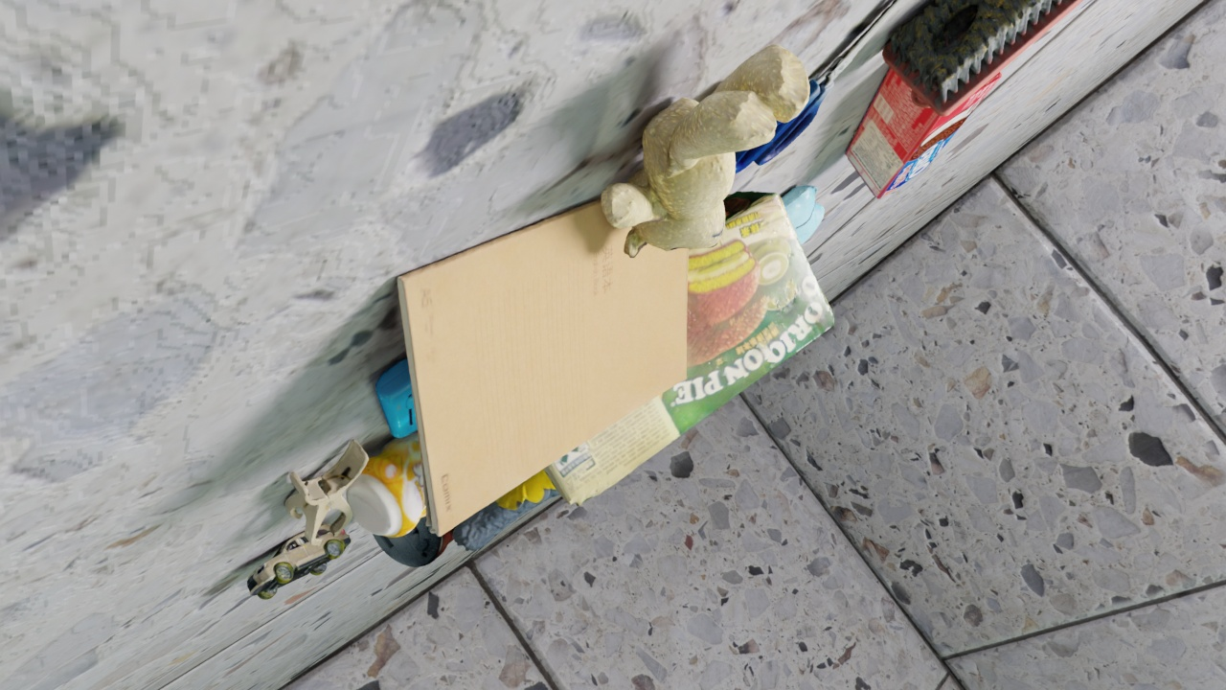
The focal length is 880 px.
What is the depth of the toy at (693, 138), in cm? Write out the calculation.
Endpoints: (774, 45), (631, 257)
Real size ≈ 12.2 cm
Apparent size = √((774 - 631)² + (257 - 45)²) = 256 px
Depth = focal length × real size / apparent size = 880 × 12.2 / 256 = 41.9 cm
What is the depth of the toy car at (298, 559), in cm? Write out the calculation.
Endpoints: (246, 585), (348, 534)
Real size ≈ 9.5 cm
Apparent size = √((348 - 246)² + (585 - 534)²) = 114 px
Depth = focal length × real size / apparent size = 880 × 9.5 / 114 = 73.3 cm
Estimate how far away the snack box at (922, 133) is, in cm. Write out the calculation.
Endpoints: (988, 76), (885, 195)
Real size ≈ 12.9 cm
Apparent size = √((988 - 885)² + (195 - 76)²) = 157 px
Depth = focal length × real size / apparent size = 880 × 12.9 / 157 = 72.3 cm
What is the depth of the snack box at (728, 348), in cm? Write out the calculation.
Endpoints: (546, 471), (816, 277)
Real size ≈ 23.7 cm
Apparent size = √((816 - 546)² + (471 - 277)²) = 332 px
Depth = focal length × real size / apparent size = 880 × 23.7 / 332 = 62.8 cm
